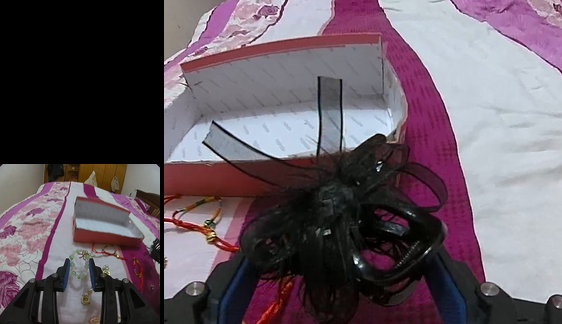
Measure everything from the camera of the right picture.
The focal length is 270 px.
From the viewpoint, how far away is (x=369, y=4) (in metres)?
0.902

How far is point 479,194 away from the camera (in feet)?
0.648

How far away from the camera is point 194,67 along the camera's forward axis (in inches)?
11.39

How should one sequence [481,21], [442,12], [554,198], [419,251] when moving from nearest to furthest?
[419,251]
[554,198]
[481,21]
[442,12]

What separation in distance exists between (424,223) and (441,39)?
52.2 centimetres

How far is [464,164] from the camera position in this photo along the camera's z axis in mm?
224

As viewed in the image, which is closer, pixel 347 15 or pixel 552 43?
pixel 552 43

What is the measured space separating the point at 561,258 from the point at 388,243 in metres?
0.149

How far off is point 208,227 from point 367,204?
0.546ft

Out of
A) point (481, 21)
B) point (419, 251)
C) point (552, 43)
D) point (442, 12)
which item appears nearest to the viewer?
point (419, 251)

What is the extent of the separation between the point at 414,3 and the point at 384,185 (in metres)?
0.991

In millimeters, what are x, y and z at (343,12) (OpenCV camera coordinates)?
(-60, -536, 851)

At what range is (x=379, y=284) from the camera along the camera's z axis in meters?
0.083

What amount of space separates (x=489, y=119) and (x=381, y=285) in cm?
24.3

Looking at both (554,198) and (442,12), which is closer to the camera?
(554,198)

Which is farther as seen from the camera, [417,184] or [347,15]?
[347,15]

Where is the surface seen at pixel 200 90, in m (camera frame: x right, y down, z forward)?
(-0.226, -0.102, 0.316)

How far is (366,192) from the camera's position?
0.318ft

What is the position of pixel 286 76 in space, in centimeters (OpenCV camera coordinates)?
(-9.4, -10.7, 31.2)

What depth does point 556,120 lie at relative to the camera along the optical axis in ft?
0.861

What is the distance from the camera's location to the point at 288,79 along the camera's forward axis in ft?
1.031

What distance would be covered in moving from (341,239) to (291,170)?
0.116 metres

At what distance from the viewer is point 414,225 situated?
0.091 meters
